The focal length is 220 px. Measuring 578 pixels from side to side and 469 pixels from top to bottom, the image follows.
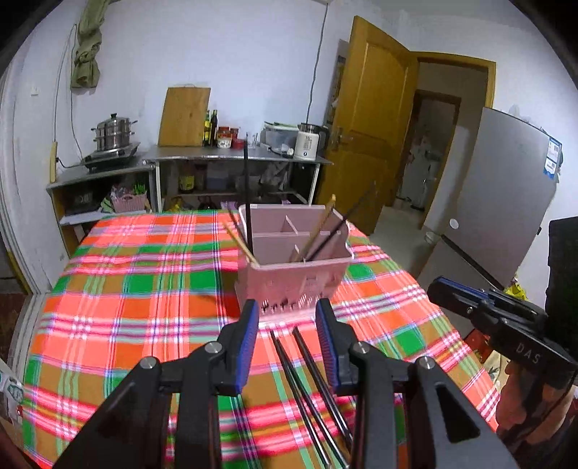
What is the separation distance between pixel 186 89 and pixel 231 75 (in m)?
0.334

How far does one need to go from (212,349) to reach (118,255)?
1.360ft

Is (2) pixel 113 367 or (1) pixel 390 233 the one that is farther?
(1) pixel 390 233

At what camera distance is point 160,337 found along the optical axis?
0.805 ft

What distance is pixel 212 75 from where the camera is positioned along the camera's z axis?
1.144 metres

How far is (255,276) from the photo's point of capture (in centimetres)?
25.4

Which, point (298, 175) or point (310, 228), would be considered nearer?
point (310, 228)

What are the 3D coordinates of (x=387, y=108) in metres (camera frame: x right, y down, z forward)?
(0.844, -1.156, 1.426)

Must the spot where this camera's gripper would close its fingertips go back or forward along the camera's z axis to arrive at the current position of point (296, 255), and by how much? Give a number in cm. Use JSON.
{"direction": "forward", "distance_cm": 17.1}

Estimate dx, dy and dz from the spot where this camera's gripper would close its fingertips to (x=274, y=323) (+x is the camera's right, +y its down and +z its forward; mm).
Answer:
(-17, 75, 182)

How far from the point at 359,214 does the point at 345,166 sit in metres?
0.551

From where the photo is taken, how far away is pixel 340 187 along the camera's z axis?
1.679 metres

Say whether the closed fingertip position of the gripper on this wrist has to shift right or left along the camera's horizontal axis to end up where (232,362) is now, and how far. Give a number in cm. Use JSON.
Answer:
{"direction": "left", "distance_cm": 1.9}

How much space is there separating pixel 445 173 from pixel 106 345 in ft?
10.961

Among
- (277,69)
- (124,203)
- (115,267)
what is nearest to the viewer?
(115,267)

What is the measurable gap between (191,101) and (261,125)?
57.3cm

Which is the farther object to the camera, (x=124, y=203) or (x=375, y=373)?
(x=124, y=203)

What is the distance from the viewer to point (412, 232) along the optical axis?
2.568 m

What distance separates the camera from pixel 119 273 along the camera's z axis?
31.3 cm

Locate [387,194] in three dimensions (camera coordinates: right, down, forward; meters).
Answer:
(1.016, -0.537, 2.019)

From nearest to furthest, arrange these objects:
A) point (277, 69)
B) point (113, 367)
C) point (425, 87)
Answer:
point (113, 367) → point (277, 69) → point (425, 87)

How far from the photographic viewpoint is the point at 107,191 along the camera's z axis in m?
0.988

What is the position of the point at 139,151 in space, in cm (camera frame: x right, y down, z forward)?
(-99.6, -66.1, 117.4)

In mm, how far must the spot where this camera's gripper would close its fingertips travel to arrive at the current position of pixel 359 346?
61

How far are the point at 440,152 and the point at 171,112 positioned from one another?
388.3 cm

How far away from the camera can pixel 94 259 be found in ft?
1.060

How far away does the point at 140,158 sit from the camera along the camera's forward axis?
1037 mm
